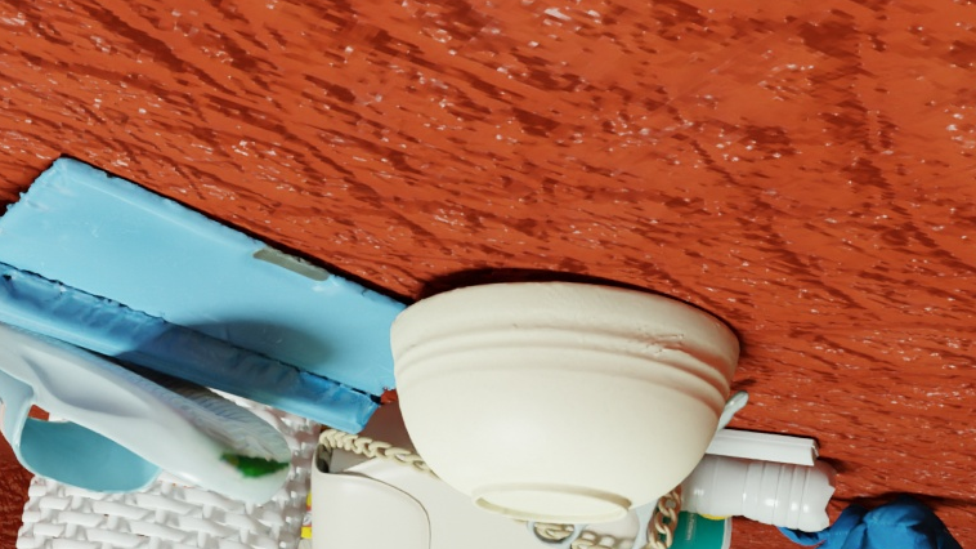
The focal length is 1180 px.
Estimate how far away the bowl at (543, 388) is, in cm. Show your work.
Opposite edges: (396, 392), (732, 392)
Physical span ≈ 14.5 cm
Apparent span = 732 - 396 = 336 px
Depth = focal length · physical span / apparent span = 1180 · 14.5 / 336 = 50.9 cm
